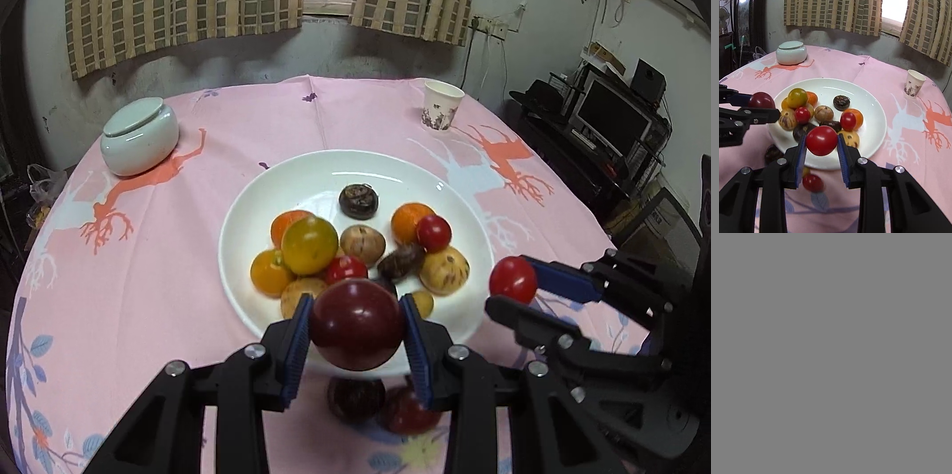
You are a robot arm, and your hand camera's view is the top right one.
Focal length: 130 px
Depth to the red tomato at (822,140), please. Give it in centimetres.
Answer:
10.7 cm, roughly.
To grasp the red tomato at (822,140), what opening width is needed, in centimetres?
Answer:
I'd put it at 3.0 cm.
